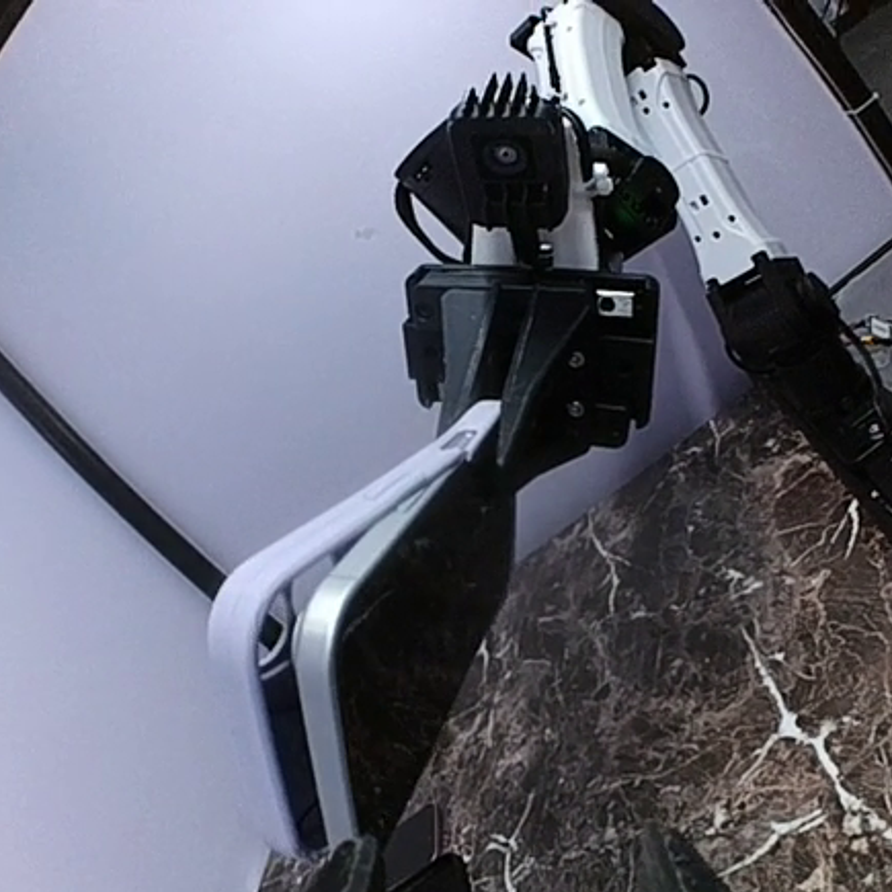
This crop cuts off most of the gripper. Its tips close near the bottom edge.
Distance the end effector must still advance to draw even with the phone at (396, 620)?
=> 63 mm.
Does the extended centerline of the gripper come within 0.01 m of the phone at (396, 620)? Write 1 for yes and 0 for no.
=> 0
